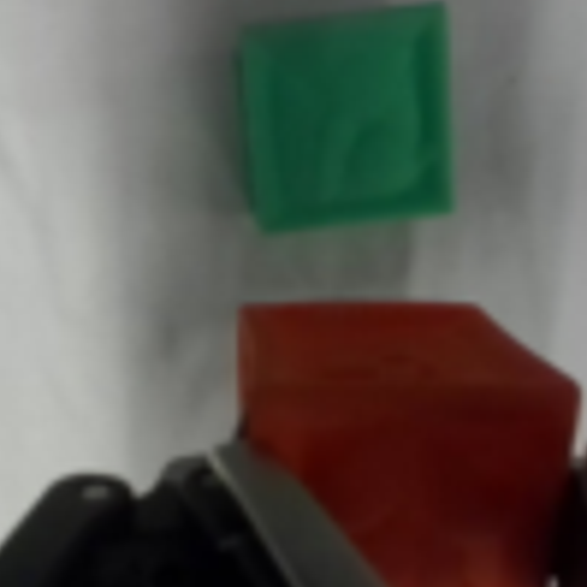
### Tell me how far into the scene the point at (340, 257) sits, measured from the camera.
I'd say 0.257 metres.

### What is the depth value of the red cube at (406, 441)?
Around 0.115 metres.

### Compute the depth of the green cube at (346, 115) in camera coordinates.
Somewhere near 0.194 metres.

### In this image, is the point at (584, 157) over 0.1 metres away from the camera? Answer yes or no.
Yes.

### Measure how far the green cube at (346, 115) and the red cube at (406, 441) are from each other.
Best guess: 0.106 metres.

### Pick the farther one: the point at (121, 382) or the point at (68, 530).
the point at (121, 382)

### How much further from the camera does the point at (174, 8) appear to be than the point at (163, 572)?
Roughly 0.129 metres farther from the camera.

